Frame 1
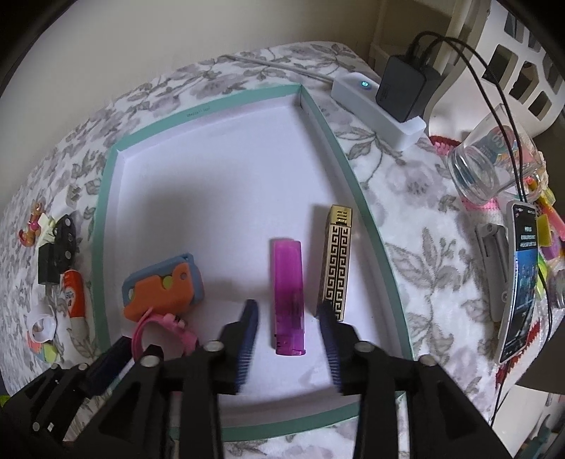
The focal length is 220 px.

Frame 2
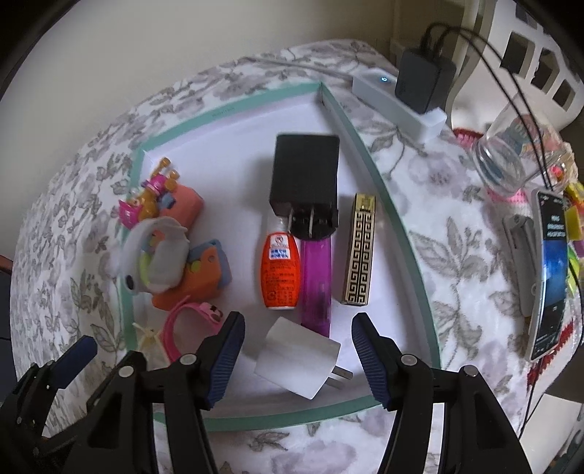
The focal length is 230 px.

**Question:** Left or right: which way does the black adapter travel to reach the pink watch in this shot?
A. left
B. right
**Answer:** A

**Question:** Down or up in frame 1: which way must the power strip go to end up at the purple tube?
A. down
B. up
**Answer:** A

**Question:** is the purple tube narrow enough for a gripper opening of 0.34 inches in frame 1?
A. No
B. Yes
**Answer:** A

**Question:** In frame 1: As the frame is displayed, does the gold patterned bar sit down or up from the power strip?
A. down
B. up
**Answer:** A

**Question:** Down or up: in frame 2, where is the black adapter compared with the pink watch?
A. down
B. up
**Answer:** B

